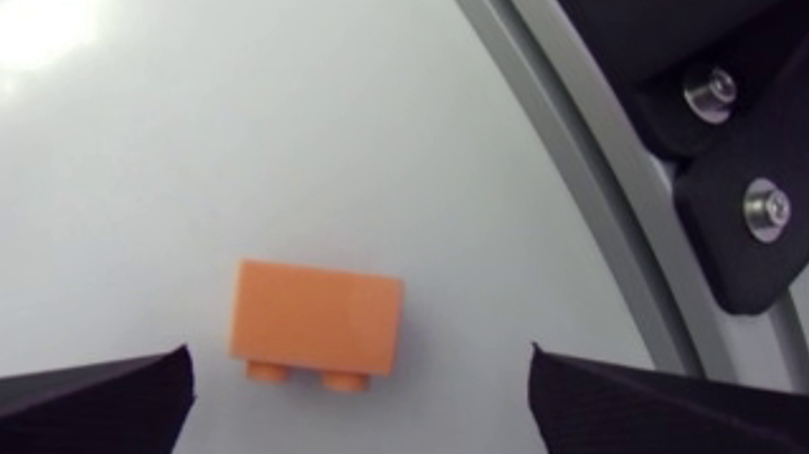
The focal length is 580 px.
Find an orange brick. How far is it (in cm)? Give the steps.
Location: (318, 318)
Opposite edges: (233, 317), (397, 337)
Size in the image = √((397 - 233)² + (337 - 317)²) = 165 px
True size ≈ 3.1 cm
Distance from the camera = focal length · true size / size in the image = 580 · 3.1 / 165 = 10.9 cm
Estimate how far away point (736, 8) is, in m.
0.079
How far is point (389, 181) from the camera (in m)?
0.145
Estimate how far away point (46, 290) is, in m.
0.130
